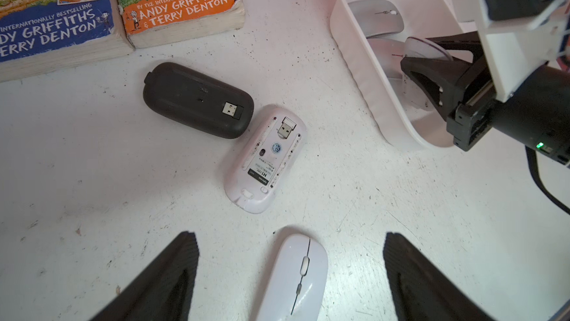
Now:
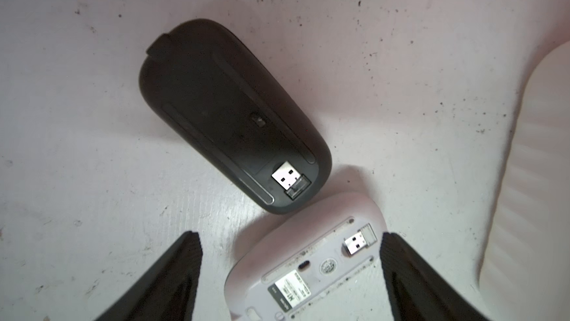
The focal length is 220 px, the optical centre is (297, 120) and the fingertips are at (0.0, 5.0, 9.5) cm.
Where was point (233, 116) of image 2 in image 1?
[191, 91]
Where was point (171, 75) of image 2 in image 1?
[157, 86]
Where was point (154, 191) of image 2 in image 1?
[165, 164]
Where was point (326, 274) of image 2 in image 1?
[278, 153]
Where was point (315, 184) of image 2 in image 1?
[246, 108]
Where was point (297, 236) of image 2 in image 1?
[250, 141]
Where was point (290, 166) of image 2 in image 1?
[229, 103]
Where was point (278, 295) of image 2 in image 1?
[256, 175]
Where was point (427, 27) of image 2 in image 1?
[270, 31]
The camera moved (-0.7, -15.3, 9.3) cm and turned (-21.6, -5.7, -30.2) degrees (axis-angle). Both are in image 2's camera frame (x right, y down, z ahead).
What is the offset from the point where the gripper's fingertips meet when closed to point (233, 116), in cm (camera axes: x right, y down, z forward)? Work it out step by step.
Same point in image 1: (191, 91)
Lens distortion: small
With the camera's turn undone = (191, 91) rotated by (21.6, 5.7, 30.2) degrees = (256, -50)
Parallax in y = -50 - 116 = -166 px
Pixels from centre = -50 - 120 = -170 px
Depth = (focal length * move down - pixels from centre * move ahead) / parallax = (220 * (-15.3) - (-170) * 9.3) / (-166) = (-3366 - (-1581)) / (-166) = -1785 / (-166) = 10.8 cm
Right of the camera = (x - centre x) * depth / focal length = (233 - 297) * 10.8 / 220 = -3.1 cm
Down from the camera = (y - centre y) * depth / focal length = (116 - 120) * 10.8 / 220 = -0.2 cm
Offset = (right, down, depth) - fingertips = (-3.1, -0.2, 10.8) - (0.0, 5.0, 9.5) = (-3.1, -5.2, 1.3) cm
Would the fingertips close on that exact spot? no
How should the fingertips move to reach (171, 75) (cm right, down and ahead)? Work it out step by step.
Same point in image 1: (157, 86)
Lens distortion: small
With the camera's turn undone = (157, 86) rotated by (21.6, 5.7, 30.2) degrees = (224, -76)
Parallax in y = -76 - 75 = -151 px
Pixels from centre = -76 - 120 = -196 px
Depth = (focal length * move down - pixels from centre * move ahead) / parallax = (220 * (-15.3) - (-196) * 9.3) / (-151) = (-3366 - (-1822.8)) / (-151) = -1543.2 / (-151) = 10.2 cm
Right of the camera = (x - centre x) * depth / focal length = (171 - 297) * 10.2 / 220 = -5.8 cm
Down from the camera = (y - centre y) * depth / focal length = (75 - 120) * 10.2 / 220 = -2.1 cm
Offset = (right, down, depth) - fingertips = (-5.8, -2.1, 10.2) - (0.0, 5.0, 9.5) = (-5.8, -7.1, 0.7) cm
Would the fingertips close on that exact spot? no
